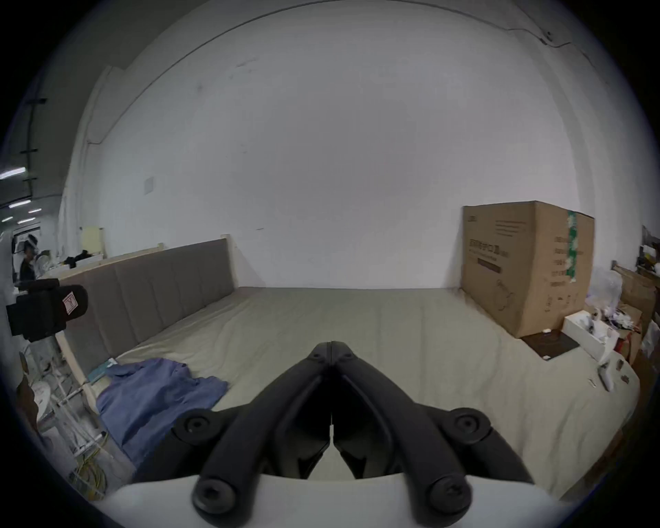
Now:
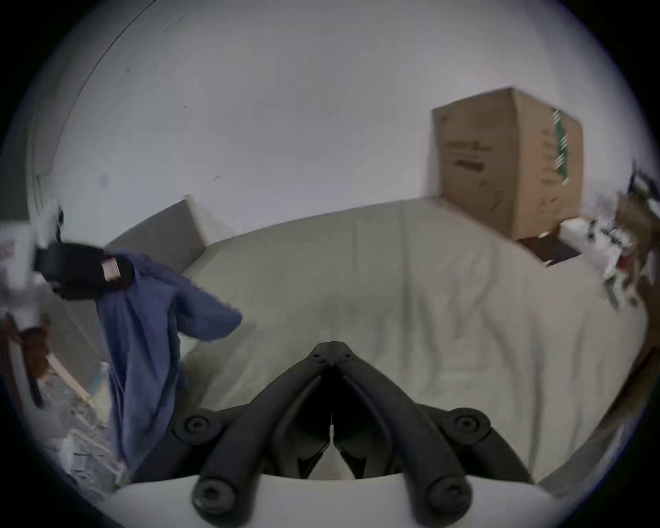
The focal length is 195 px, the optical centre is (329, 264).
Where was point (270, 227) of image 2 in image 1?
[299, 289]
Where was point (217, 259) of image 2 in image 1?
[245, 304]
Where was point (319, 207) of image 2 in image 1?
[348, 281]
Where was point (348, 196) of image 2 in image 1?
[376, 276]
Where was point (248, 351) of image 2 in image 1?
hidden
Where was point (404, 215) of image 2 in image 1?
[424, 305]
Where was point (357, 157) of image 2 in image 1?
[391, 243]
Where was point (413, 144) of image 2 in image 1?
[442, 238]
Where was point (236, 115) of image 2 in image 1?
[292, 177]
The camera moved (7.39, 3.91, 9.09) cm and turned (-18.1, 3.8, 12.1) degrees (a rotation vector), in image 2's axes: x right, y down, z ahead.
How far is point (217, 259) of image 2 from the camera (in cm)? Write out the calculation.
In image 1: (245, 304)
Lens distortion: too large to triangulate
Depth ≈ 87.8 cm
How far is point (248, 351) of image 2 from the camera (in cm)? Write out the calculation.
In image 1: hidden, so can't triangulate
Depth ≈ 36.3 cm
